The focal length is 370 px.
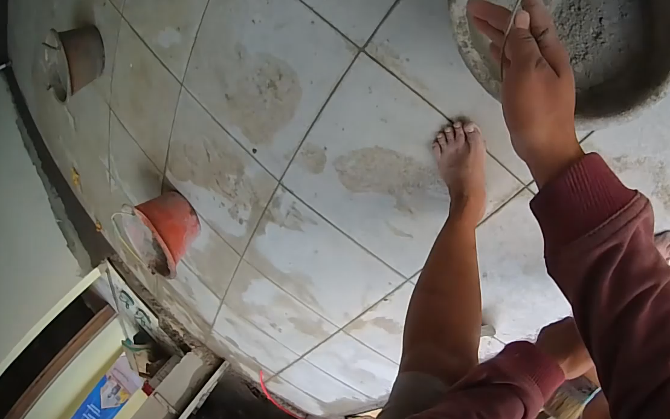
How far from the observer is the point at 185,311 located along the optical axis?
1.726m

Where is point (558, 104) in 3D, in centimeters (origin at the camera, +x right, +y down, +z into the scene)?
(14.0, -6.8, 19.8)

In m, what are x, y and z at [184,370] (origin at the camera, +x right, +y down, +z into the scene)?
(-0.867, 0.854, 1.780)

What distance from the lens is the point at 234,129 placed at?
2.903 ft

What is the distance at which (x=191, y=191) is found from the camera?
113.3 cm

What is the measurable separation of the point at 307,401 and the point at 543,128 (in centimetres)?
196.1

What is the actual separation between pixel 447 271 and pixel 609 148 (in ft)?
1.194

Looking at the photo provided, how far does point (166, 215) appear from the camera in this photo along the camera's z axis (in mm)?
1084

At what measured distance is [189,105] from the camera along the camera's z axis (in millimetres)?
928

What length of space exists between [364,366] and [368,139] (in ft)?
2.914

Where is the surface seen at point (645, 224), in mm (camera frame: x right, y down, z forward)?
(215, 14, 193)

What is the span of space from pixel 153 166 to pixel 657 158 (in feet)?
4.607

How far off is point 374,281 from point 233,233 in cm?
46.0

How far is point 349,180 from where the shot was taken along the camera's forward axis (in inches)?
31.40

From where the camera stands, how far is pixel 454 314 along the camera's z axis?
45.7 centimetres

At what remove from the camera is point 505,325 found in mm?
869

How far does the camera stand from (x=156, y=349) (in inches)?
85.74
